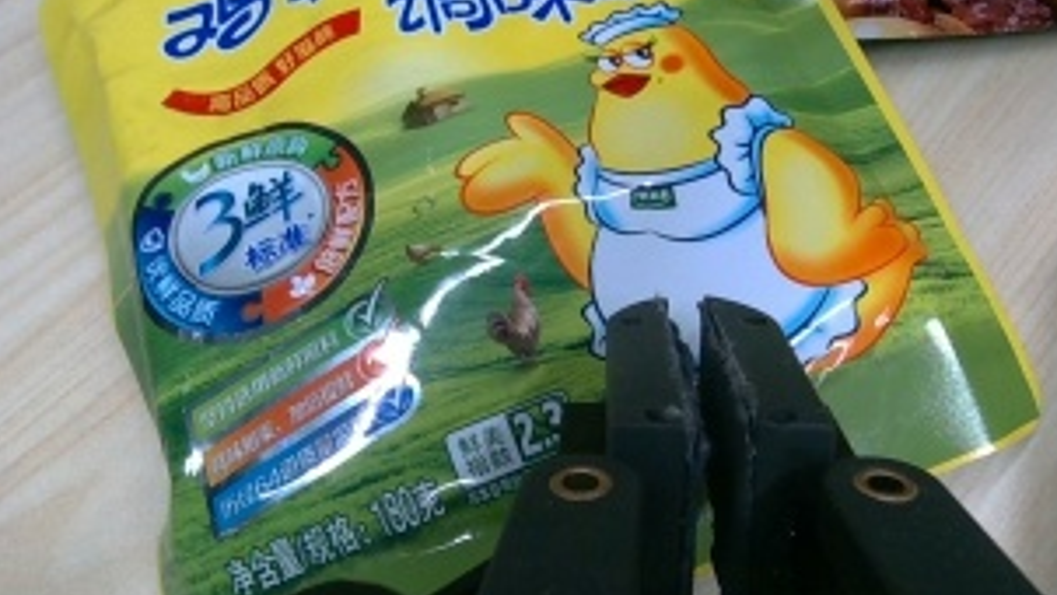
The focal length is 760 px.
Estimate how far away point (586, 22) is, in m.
0.144
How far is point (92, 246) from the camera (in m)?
0.149
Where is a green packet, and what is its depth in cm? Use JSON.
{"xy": [463, 120], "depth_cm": 12.9}
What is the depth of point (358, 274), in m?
0.119
